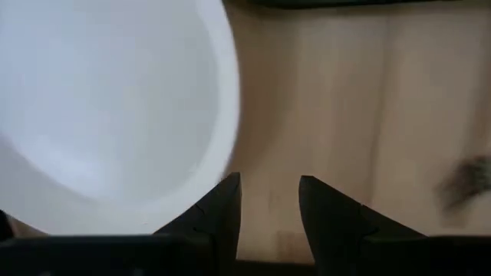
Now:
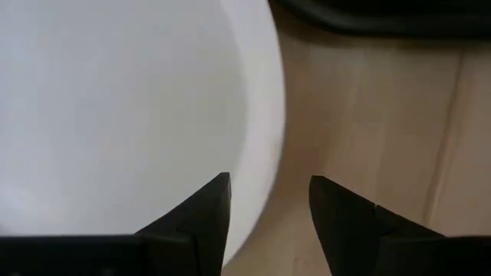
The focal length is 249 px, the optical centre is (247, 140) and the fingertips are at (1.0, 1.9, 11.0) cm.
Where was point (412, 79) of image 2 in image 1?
[349, 41]
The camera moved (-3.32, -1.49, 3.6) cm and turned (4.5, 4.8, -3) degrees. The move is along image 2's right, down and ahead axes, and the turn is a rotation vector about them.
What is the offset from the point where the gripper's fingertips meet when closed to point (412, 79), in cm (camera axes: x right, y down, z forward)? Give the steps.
Match in image 1: (349, 41)
Lens distortion: small
Corrected for the turn = (349, 41) rotated by (-4.5, -4.8, 3) degrees = (327, 70)
Disparity in x = 327 - 412 = -85 px
Pixels from centre = 327 - 247 = 80 px
Depth = (focal length × move right - pixels from centre × move ahead) / disparity = (249 × (-3.32) - 80 × 3.6) / (-85) = (-826.68 - 288) / (-85) = -1114.68 / (-85) = 13.1 cm
Right of the camera = (x - centre x) × depth / focal length = (412 - 247) × 13.1 / 249 = 8.7 cm
Down from the camera = (y - centre y) × depth / focal length = (79 - 140) × 13.1 / 249 = -3.2 cm
Offset = (right, down, depth) - fingertips = (8.7, -3.2, 13.1) - (1.0, 1.9, 11.0) = (7.7, -5.1, 2.1) cm
Would closing now pinch that exact spot? no
